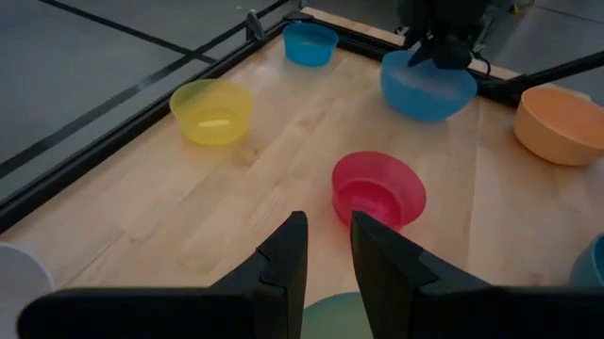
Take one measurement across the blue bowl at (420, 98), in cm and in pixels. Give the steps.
True size ≈ 15.4 cm
Edges: (380, 76), (467, 103)
Size in the image = √((467 - 380)² + (103 - 76)²) = 91 px
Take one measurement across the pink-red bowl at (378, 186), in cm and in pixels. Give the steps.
True size ≈ 11.8 cm
Edges: (333, 191), (425, 191)
Size in the image = 425 - 333 = 92 px
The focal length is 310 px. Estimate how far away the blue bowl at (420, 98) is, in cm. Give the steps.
Distance from the camera = focal length × true size / size in the image = 310 × 15.4 / 91 = 52.5 cm
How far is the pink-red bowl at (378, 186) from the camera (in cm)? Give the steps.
Distance from the camera = focal length × true size / size in the image = 310 × 11.8 / 92 = 39.8 cm
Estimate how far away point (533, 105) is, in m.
0.580
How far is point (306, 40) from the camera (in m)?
0.696
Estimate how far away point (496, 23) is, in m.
3.232
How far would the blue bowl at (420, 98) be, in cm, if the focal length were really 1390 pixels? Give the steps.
Distance from the camera = focal length × true size / size in the image = 1390 × 15.4 / 91 = 235.2 cm
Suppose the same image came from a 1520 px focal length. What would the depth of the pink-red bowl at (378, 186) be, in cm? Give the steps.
Distance from the camera = focal length × true size / size in the image = 1520 × 11.8 / 92 = 195.0 cm
